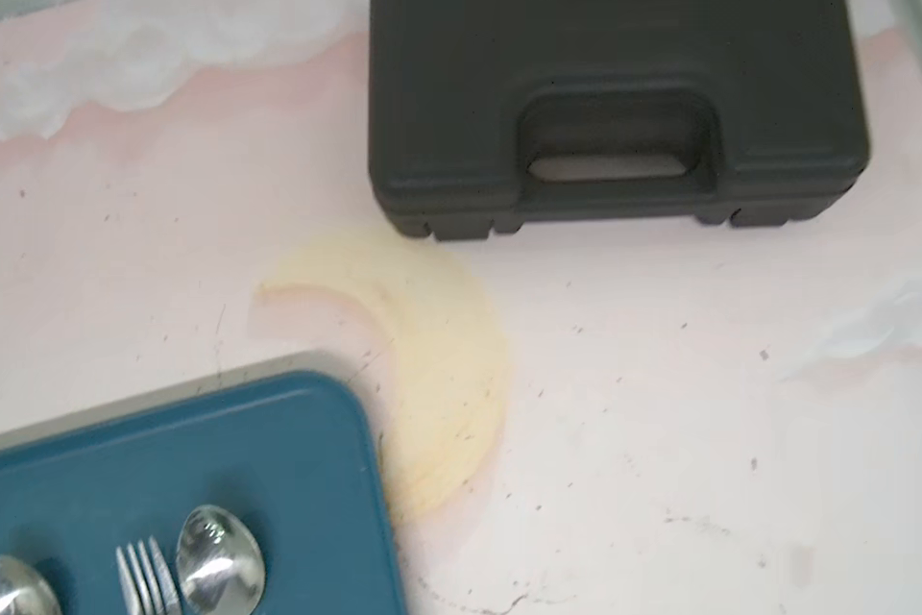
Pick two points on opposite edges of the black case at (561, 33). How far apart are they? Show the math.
Real size: about 22.9 cm
Edge pixels: (371, 42), (847, 20)
Size in pixels = sqrt((847 - 371)^2 + (42 - 20)^2) = 477 px
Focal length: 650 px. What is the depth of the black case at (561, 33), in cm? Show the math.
Distance = focal length * real size / size in pixels = 650 * 22.9 / 477 = 31.2 cm
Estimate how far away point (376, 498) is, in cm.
31.8
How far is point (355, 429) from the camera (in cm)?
32.7
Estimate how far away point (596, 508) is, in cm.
32.0
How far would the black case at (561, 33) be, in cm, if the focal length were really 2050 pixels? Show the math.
Distance = focal length * real size / size in pixels = 2050 * 22.9 / 477 = 98.4 cm
